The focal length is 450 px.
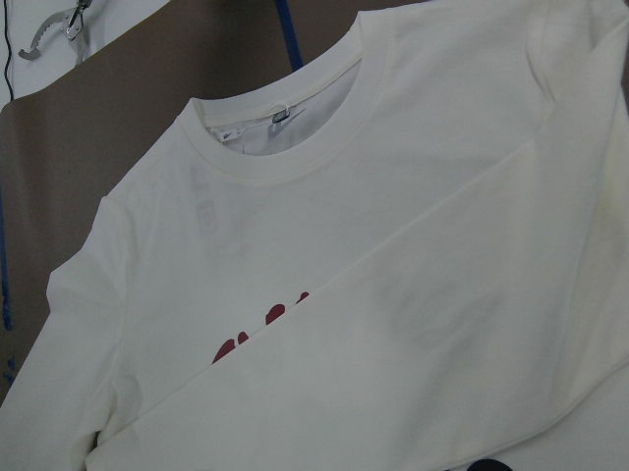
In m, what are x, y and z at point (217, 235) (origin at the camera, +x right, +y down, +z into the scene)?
(-0.083, 0.002, 0.386)

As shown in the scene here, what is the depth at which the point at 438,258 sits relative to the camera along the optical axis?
0.306 metres

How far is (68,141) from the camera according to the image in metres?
0.488

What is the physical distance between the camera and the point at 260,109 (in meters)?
0.384

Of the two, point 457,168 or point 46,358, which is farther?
point 46,358

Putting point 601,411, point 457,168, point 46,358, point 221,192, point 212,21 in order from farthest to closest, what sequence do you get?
point 46,358 > point 212,21 > point 221,192 > point 457,168 > point 601,411

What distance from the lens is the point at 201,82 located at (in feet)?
1.370

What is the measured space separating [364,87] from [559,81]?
0.133 meters

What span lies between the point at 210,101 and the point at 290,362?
0.239m

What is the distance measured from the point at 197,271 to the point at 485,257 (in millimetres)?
233

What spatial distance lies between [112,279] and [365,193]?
0.258 m

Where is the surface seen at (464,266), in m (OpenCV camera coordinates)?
(0.097, 0.021, 0.298)

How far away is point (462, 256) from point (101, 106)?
392 millimetres

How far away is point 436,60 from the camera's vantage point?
12.80 inches

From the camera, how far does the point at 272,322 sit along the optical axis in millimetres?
351

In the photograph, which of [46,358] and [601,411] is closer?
[601,411]

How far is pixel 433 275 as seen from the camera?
0.305m

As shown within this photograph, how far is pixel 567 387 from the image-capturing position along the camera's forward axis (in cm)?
26.0

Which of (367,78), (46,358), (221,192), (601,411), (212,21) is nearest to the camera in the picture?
(601,411)

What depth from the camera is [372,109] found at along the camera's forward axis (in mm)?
341

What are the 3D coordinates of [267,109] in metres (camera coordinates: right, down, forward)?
(-0.040, -0.105, 0.381)

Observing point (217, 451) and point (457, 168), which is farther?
point (217, 451)

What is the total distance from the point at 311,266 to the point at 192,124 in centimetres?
17.9
